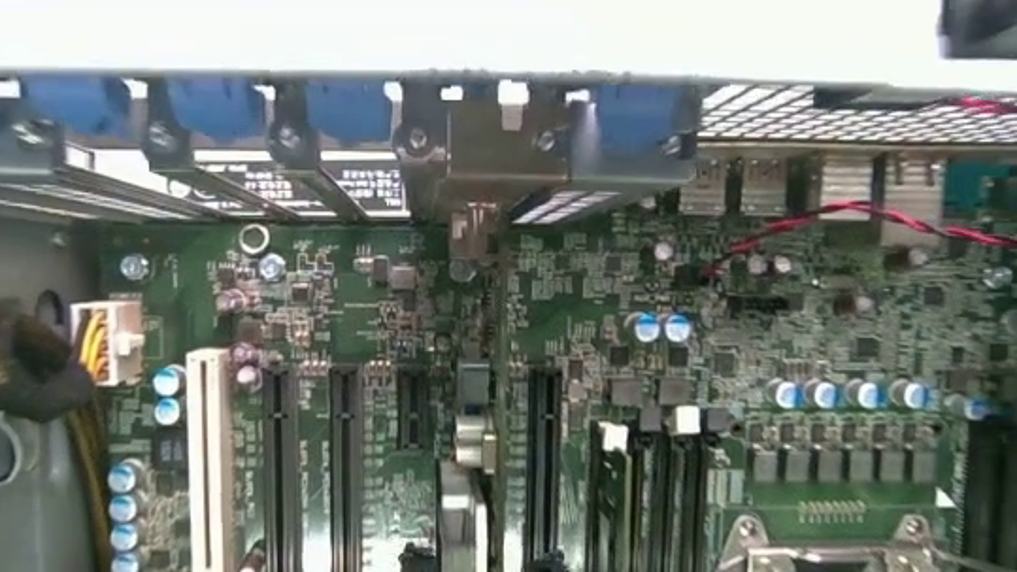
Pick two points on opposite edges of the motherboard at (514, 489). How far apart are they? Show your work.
Physical size ~ 27.1 cm
Edge pixels: (117, 523), (965, 452)
Size in the image = sqrt((965 - 117)**2 + (523 - 452)**2) = 851 px
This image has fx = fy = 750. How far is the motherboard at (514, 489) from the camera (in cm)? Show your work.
Distance = focal length * physical size / size in the image = 750 * 27.1 / 851 = 23.9 cm
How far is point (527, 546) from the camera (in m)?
0.23
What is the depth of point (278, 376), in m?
0.23
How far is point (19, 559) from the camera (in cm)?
19.5
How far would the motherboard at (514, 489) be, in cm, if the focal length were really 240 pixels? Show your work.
Distance = focal length * physical size / size in the image = 240 * 27.1 / 851 = 7.6 cm
